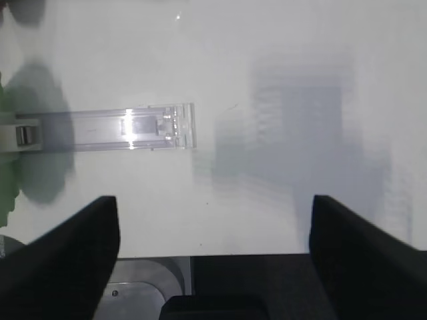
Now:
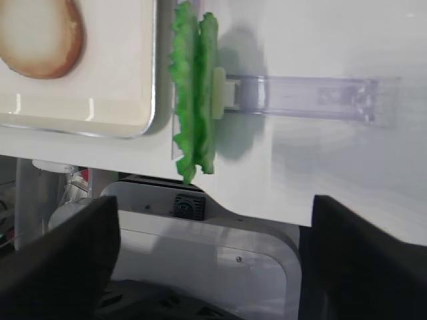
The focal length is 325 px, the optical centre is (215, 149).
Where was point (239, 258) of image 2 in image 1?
[116, 292]
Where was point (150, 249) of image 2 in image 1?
hidden
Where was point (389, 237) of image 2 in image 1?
on the gripper
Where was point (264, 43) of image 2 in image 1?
[59, 79]
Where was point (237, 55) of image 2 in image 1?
[32, 92]
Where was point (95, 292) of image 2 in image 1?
on the gripper
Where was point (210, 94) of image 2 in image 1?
out of view
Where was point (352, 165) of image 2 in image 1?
[165, 191]
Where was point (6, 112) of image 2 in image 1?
out of view
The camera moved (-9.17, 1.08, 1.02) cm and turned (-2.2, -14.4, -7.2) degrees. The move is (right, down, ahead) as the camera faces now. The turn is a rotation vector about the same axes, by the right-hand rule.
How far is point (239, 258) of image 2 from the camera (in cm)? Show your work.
In image 1: (116, 292)
Lens distortion: small
With the camera's turn undone = (116, 292) rotated by (2.2, 14.4, 7.2) degrees = (186, 263)
Disparity in x = 186 - 239 = -53 px
Pixels from centre = 186 - 215 = -29 px
Depth = (focal length * move right - pixels from centre * move ahead) / disparity = (325 * (-9.17) - (-29) * 1.02) / (-53) = (-2980.25 - (-29.58)) / (-53) = -2950.67 / (-53) = 55.7 cm
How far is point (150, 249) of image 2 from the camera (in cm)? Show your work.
In image 1: hidden, so can't triangulate
Depth ~ 59.3 cm
